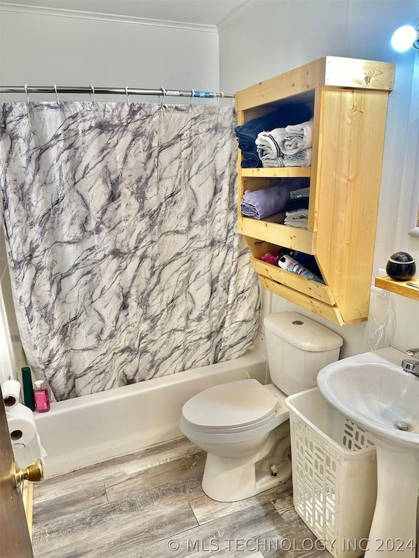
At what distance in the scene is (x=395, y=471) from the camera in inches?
52.2

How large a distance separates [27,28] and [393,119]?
190 centimetres

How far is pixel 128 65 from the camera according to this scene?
93.7 inches

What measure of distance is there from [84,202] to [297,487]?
1.60 meters

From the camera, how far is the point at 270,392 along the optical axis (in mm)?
1991

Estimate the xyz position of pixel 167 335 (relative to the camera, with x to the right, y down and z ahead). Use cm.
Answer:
(-24, 31, 226)

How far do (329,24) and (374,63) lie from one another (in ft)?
1.26

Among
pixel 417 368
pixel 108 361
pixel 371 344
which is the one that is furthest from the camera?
pixel 108 361

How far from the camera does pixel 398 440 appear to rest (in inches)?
44.7

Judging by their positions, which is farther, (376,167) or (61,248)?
(61,248)

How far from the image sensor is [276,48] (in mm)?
2008

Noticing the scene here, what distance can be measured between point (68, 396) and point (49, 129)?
4.36 feet

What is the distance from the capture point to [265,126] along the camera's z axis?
1.81m

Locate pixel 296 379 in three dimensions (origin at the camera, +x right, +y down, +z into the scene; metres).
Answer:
(0.41, 0.47, 1.90)

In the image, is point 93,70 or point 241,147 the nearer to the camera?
point 241,147

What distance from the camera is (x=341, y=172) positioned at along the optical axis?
153cm

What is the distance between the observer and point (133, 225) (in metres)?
2.02

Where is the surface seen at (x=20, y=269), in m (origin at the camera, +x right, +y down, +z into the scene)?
(-0.87, -0.04, 1.86)

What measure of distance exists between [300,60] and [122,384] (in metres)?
1.86

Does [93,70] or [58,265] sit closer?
[58,265]

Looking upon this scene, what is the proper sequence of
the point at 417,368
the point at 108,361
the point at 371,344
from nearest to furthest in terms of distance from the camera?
1. the point at 417,368
2. the point at 371,344
3. the point at 108,361

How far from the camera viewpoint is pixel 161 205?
2045 mm

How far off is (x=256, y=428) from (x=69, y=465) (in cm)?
102
